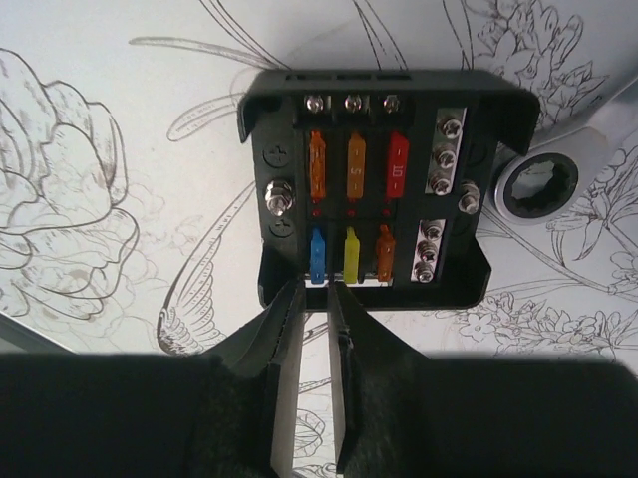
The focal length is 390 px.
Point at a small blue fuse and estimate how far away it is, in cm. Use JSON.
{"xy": [317, 244], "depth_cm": 14.6}
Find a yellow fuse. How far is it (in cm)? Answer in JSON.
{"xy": [351, 254], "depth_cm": 14.5}
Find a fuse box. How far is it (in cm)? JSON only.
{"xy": [375, 159], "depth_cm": 13.1}
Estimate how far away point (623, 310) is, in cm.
20.7
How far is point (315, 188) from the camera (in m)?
0.133
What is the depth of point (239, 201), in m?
0.165
